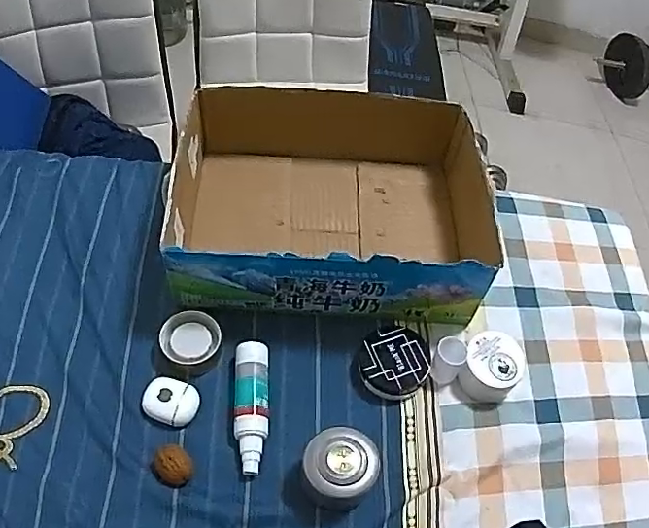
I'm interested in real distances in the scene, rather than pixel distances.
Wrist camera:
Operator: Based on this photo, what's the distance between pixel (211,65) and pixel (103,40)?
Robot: approximately 29 centimetres
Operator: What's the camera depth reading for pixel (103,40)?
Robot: approximately 110 centimetres
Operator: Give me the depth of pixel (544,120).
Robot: approximately 210 centimetres
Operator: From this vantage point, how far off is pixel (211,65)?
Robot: approximately 133 centimetres
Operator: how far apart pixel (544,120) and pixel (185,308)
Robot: approximately 186 centimetres
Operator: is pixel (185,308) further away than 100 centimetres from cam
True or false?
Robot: false
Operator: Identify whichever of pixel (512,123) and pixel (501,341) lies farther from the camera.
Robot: pixel (512,123)
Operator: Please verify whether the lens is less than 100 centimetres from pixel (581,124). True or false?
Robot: false
